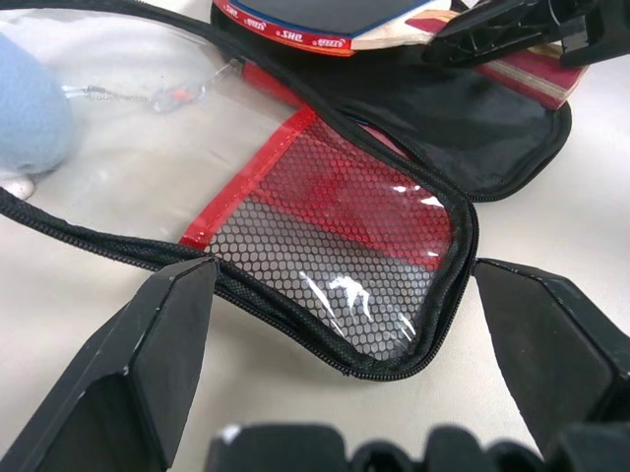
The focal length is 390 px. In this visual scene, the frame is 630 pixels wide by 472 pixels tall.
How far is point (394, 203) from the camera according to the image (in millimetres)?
195

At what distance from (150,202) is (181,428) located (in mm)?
142

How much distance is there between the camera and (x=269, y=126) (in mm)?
224

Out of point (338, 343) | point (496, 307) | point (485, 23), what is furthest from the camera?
point (485, 23)

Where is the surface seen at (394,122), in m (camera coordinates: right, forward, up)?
(0.047, 0.229, 0.068)

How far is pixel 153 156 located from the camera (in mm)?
206

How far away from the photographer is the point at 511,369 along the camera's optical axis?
3.35 inches

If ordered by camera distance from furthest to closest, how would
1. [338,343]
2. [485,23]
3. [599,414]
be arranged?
[485,23], [338,343], [599,414]

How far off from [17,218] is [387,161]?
0.16 m

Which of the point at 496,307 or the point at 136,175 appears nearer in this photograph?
the point at 496,307

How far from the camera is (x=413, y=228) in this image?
19.1 centimetres

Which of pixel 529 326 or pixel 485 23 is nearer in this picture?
pixel 529 326

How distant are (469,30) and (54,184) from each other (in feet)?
0.75

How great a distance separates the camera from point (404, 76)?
9.67 inches

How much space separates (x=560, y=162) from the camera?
231 millimetres

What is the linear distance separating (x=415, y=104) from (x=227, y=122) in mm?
115

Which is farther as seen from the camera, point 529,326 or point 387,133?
point 387,133

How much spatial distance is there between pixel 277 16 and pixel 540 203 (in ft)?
0.60

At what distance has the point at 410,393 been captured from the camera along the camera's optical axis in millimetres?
158

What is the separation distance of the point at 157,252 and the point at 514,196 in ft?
0.62

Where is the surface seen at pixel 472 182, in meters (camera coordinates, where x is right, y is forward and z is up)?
(0.087, 0.216, 0.031)

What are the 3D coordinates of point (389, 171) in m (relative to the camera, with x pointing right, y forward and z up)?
(0.039, 0.203, 0.035)

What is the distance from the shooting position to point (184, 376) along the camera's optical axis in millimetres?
77
